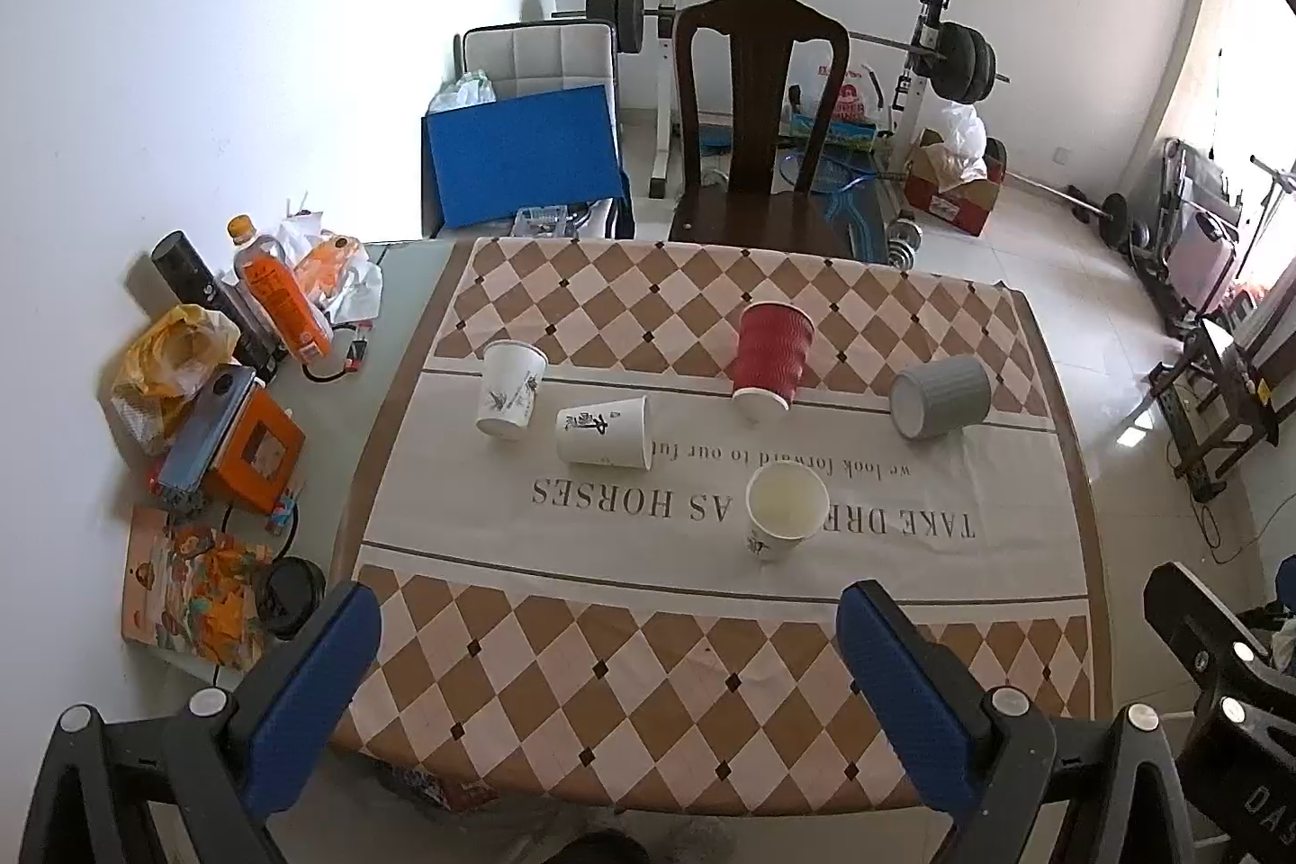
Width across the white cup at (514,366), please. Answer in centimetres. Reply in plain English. A gripper closing on the white cup at (514,366) needs an opening of about 6.0 centimetres.
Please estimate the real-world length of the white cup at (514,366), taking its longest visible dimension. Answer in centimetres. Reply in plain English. The estimated length of the white cup at (514,366) is 10.3 centimetres.
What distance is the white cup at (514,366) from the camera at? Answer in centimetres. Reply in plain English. Judging by eye, the white cup at (514,366) is 57.5 centimetres from the camera.
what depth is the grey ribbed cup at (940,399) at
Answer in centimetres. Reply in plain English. The z-distance from the camera to the grey ribbed cup at (940,399) is 51.1 centimetres.
